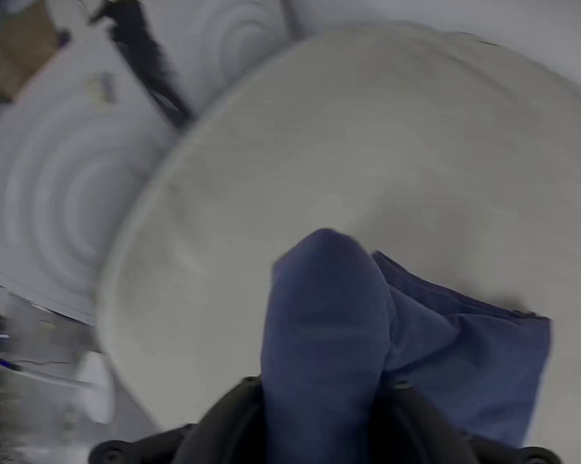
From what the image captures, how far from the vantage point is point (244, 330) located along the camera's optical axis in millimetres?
206

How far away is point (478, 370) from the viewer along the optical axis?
11.8 cm

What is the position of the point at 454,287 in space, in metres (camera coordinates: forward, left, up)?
(0.160, -0.133, -0.043)

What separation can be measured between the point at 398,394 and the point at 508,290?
0.519 feet

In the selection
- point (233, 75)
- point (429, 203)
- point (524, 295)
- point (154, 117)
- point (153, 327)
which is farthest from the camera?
point (233, 75)

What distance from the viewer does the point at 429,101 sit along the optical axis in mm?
283

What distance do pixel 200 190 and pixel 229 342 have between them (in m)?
0.214

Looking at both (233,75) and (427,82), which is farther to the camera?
(233,75)

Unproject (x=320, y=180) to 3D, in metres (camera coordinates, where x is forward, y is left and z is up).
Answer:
(0.260, -0.032, 0.057)

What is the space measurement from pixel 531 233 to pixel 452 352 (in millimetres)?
146

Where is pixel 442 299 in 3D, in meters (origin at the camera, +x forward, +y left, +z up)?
(0.160, -0.120, -0.052)

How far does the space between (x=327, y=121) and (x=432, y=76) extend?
0.739 feet

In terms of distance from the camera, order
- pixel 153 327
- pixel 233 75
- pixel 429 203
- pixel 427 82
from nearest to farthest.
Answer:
pixel 429 203 < pixel 153 327 < pixel 427 82 < pixel 233 75

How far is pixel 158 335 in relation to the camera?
24.2 centimetres

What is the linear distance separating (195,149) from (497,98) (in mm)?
516

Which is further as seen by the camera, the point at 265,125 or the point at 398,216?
the point at 265,125

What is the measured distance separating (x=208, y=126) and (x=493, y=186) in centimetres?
46.2

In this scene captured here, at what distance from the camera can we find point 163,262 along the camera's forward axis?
0.950ft

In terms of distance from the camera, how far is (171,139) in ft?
1.857

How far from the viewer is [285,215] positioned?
25.2 centimetres

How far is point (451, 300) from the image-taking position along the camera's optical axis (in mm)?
156

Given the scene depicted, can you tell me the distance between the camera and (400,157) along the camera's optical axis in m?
0.243

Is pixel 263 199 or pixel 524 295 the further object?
pixel 263 199
